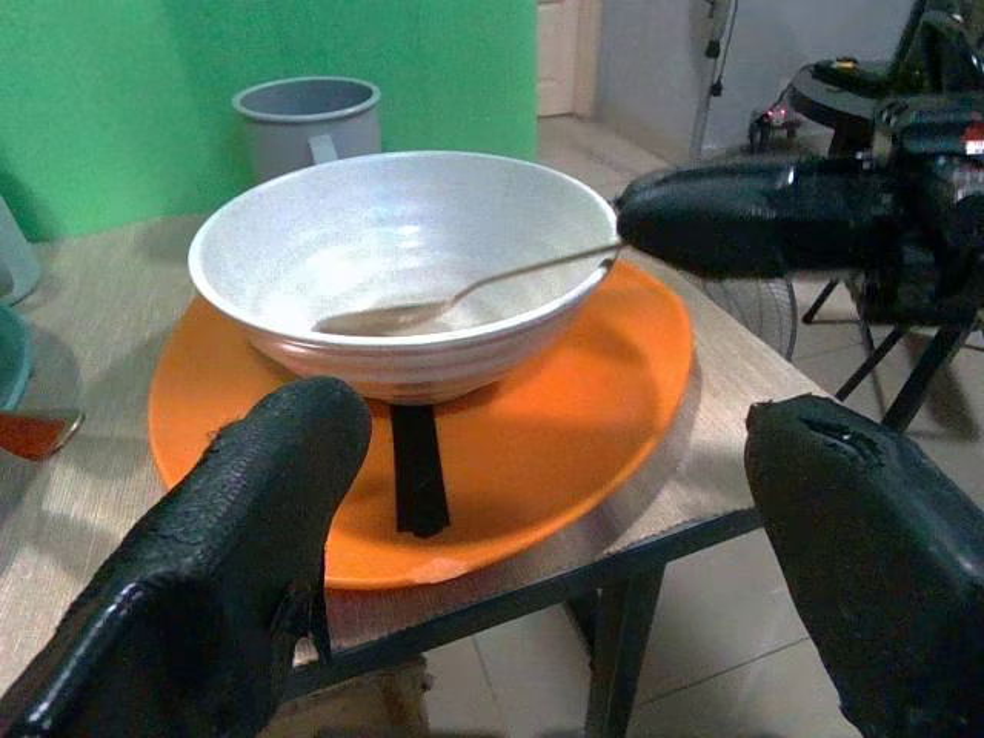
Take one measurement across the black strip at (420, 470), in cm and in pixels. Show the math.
Physical span ≈ 1.5 cm
Endpoints: (395, 472), (440, 470)
Span in the image = sqrt((440 - 395)^2 + (472 - 470)^2) = 45 px
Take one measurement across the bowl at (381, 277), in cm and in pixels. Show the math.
Physical span ≈ 13.2 cm
Endpoints: (192, 277), (603, 277)
Span in the image = 603 - 192 = 411 px
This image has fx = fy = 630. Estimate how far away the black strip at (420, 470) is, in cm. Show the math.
Depth = focal length * physical span / span in the image = 630 * 1.5 / 45 = 21.0 cm
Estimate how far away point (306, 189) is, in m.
0.280
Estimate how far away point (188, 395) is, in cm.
24.4
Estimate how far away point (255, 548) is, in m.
0.064
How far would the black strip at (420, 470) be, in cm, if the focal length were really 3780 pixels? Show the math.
Depth = focal length * physical span / span in the image = 3780 * 1.5 / 45 = 126.0 cm
